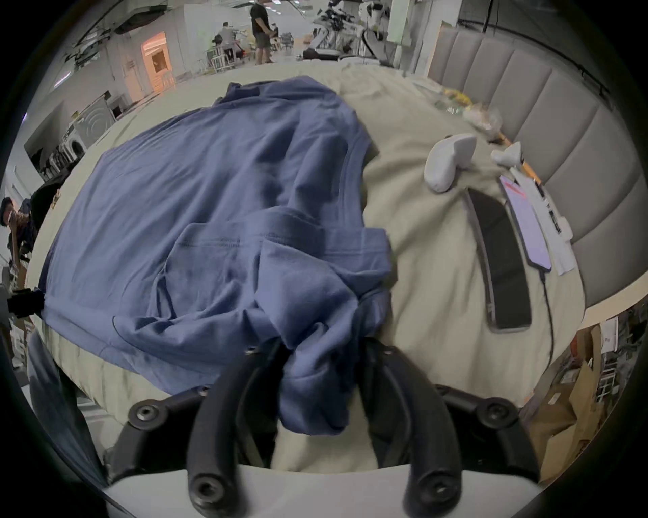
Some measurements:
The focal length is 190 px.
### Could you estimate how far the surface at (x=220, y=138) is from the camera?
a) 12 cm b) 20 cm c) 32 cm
b

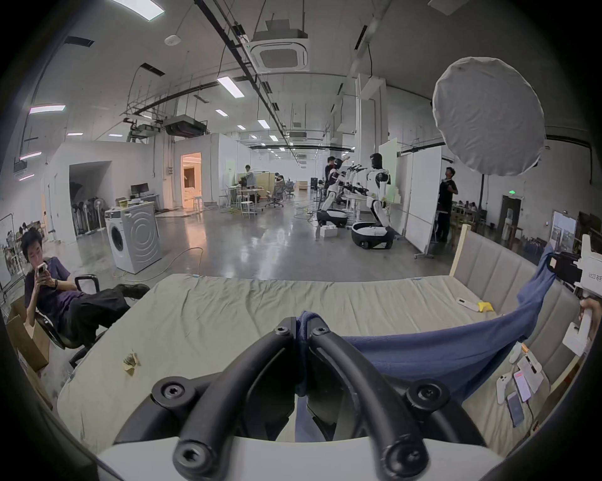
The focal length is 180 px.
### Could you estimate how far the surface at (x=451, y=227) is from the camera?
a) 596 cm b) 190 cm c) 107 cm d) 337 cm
d

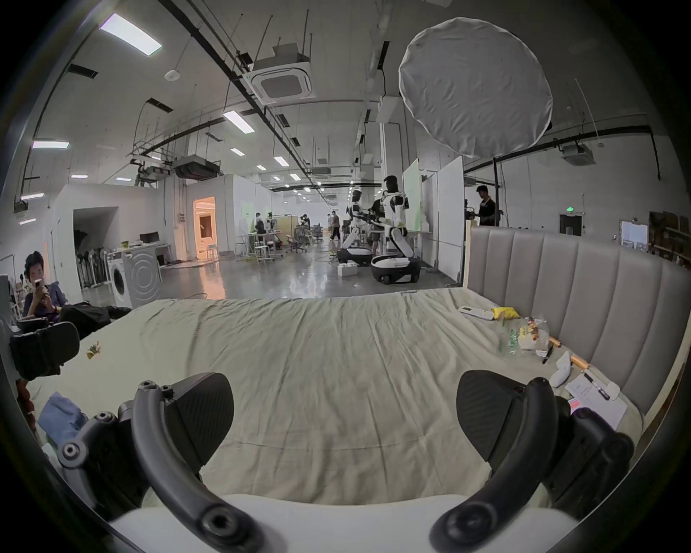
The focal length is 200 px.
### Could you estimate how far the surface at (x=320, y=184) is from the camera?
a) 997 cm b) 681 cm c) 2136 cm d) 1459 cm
b

